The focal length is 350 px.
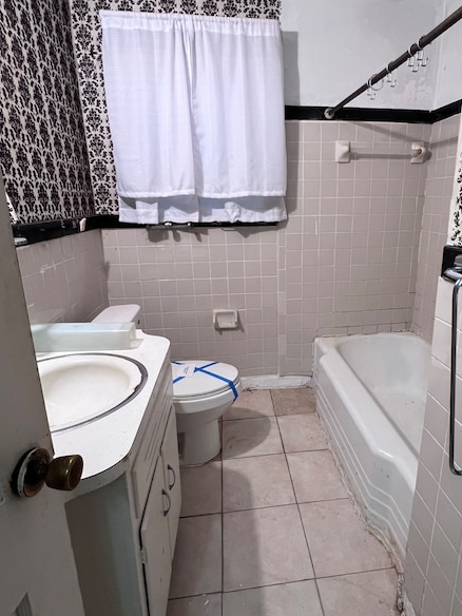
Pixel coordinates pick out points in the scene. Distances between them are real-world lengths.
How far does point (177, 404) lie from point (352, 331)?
1.23 m

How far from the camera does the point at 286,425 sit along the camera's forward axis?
1977 millimetres

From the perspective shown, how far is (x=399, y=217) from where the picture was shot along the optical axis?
78.0 inches

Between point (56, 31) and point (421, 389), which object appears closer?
point (56, 31)

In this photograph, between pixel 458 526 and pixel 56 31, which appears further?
pixel 56 31

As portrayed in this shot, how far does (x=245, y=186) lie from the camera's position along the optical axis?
5.97ft

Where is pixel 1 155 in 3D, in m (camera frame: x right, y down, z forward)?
(-0.71, -0.48, 1.18)

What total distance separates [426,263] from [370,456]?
125 centimetres

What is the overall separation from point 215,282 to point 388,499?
1389 mm

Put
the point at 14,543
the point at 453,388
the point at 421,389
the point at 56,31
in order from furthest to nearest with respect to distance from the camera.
1. the point at 421,389
2. the point at 56,31
3. the point at 453,388
4. the point at 14,543

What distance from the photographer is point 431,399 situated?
0.83m

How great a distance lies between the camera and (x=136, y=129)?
1.75 metres

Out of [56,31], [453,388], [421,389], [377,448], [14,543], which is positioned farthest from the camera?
[421,389]

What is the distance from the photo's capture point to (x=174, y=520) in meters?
1.23

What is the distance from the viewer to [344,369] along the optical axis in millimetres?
1792

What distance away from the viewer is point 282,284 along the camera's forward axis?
6.92 feet

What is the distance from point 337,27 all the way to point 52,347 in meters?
2.03

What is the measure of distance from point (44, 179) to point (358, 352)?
183 cm

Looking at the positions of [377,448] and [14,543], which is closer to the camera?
[14,543]

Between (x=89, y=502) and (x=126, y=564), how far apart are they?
173mm

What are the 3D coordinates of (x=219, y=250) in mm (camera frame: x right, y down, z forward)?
(-47, -341, 2044)

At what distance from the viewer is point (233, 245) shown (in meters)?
2.04

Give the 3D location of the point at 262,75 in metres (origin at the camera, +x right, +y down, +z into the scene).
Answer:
(0.17, -1.16, 1.68)
